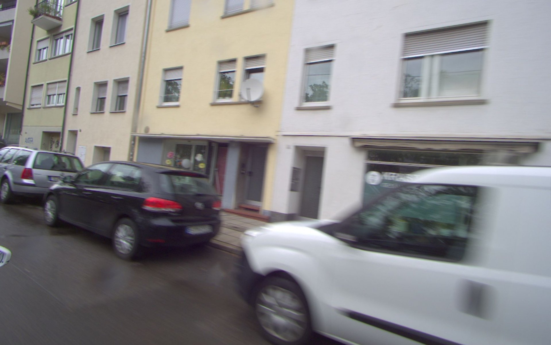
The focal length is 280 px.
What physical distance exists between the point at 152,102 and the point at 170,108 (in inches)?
47.6

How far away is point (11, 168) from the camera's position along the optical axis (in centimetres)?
718

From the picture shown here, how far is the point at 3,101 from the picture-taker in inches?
896

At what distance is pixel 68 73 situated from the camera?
629 inches

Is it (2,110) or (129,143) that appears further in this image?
(2,110)

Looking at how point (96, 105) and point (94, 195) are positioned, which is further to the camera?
point (96, 105)

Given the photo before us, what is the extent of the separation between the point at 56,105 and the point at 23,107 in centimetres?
889

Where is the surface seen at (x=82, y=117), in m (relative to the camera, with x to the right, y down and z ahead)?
(-9.98, -3.10, 14.53)

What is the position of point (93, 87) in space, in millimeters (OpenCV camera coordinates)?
(-9141, -4470, 14162)

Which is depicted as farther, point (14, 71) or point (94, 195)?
point (14, 71)

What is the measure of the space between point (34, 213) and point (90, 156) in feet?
26.5

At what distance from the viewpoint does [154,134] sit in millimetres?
11037

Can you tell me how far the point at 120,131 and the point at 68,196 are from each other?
8430 millimetres

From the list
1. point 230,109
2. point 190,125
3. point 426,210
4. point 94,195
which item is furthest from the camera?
point 190,125

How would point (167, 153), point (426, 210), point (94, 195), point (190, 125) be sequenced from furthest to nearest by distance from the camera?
point (167, 153), point (190, 125), point (94, 195), point (426, 210)

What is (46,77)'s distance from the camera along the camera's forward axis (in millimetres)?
17515

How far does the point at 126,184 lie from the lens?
4676mm

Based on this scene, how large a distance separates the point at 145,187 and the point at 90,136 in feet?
40.3

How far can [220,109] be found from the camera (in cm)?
998

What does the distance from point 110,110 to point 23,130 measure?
34.8 ft

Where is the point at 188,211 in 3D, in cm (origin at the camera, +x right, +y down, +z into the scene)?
(-140, 48, 453)

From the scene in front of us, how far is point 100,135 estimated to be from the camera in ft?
44.2

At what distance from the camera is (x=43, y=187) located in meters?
7.10
